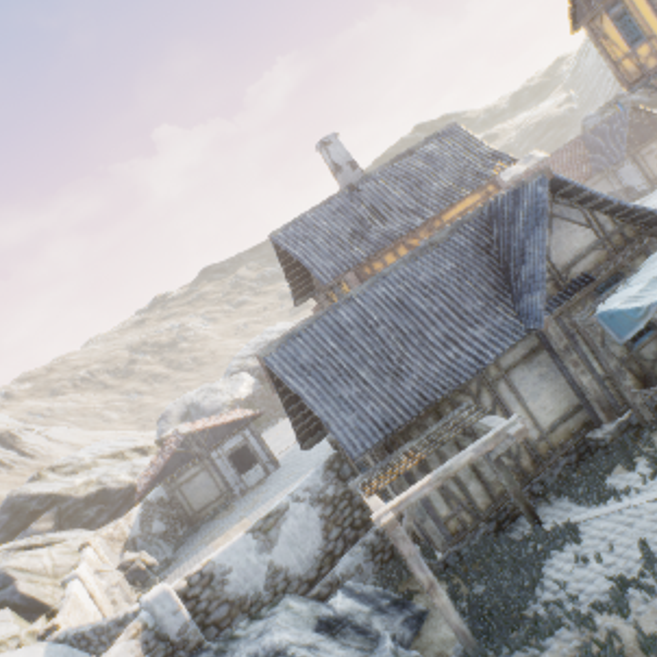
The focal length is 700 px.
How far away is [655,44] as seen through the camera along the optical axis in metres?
23.7

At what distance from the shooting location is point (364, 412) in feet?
53.0

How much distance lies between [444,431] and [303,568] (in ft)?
19.7

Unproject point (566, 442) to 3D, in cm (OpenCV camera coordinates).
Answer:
(577, 274, 1735)

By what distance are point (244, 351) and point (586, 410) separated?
184 feet

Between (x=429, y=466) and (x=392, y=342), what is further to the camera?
(x=392, y=342)

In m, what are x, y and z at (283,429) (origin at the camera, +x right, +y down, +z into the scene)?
(-3.32, 7.26, 51.04)

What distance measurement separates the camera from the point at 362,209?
28699mm

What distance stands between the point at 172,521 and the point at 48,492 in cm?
1431

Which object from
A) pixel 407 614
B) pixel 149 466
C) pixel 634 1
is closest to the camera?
pixel 407 614

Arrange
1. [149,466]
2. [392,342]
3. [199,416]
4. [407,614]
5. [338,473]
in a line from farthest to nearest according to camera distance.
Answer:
[199,416] > [149,466] > [338,473] > [392,342] > [407,614]

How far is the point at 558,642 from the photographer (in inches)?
465

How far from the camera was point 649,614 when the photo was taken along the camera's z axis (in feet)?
36.6

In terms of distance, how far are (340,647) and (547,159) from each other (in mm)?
49470

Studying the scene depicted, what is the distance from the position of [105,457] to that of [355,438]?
135 ft

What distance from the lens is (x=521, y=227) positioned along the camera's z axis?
1764cm

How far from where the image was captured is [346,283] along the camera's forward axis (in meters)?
27.4

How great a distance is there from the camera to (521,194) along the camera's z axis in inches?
704

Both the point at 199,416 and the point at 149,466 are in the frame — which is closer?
the point at 149,466

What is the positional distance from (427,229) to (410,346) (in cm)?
1184

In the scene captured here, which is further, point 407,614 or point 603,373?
point 603,373

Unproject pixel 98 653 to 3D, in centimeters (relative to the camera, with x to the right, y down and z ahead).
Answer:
(-597, 838, 1827)

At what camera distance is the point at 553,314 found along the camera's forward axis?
17086 millimetres
